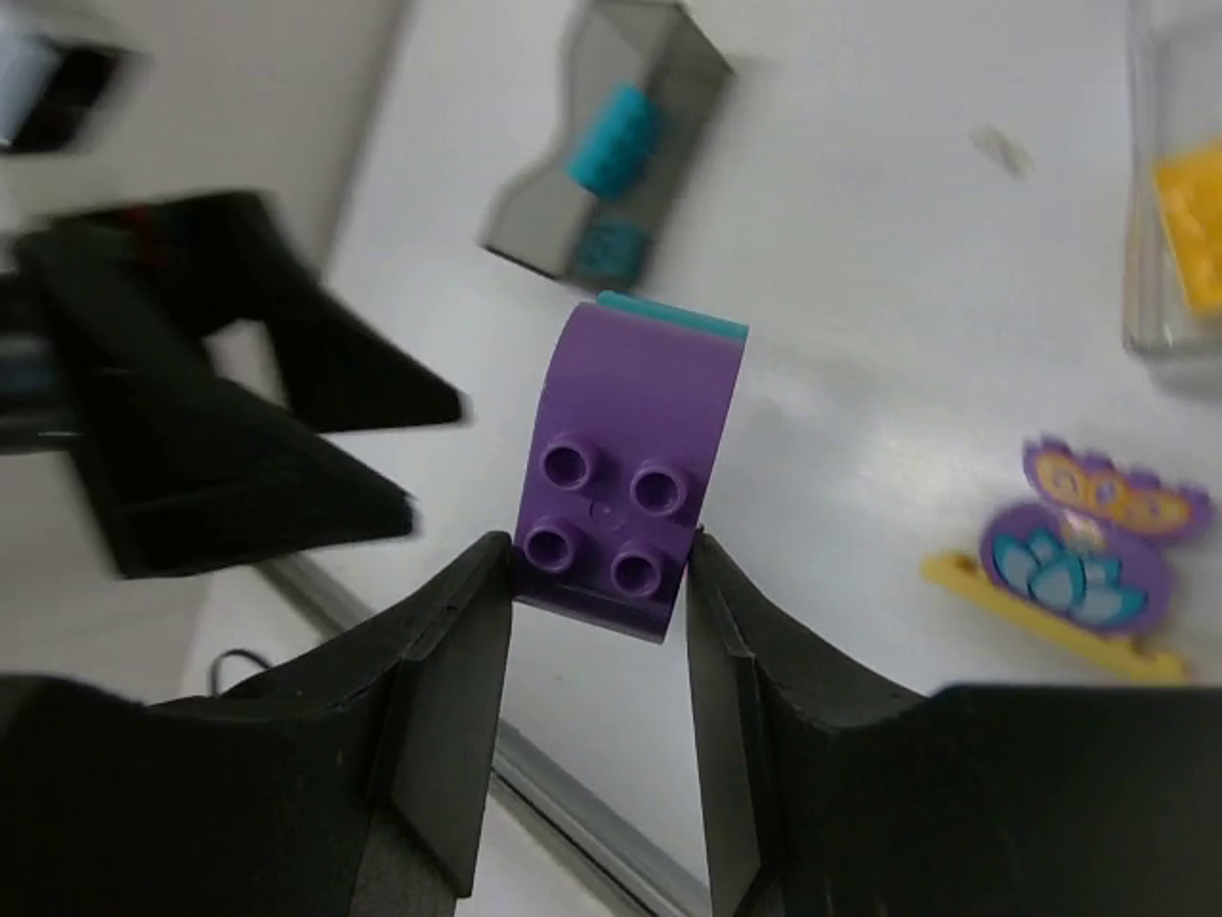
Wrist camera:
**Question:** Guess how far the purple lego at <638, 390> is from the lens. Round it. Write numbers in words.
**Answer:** Five inches

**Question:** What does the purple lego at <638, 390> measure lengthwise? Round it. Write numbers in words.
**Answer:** Two inches

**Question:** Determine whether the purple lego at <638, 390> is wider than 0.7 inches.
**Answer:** Yes

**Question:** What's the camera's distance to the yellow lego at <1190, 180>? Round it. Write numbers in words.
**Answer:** Eleven inches

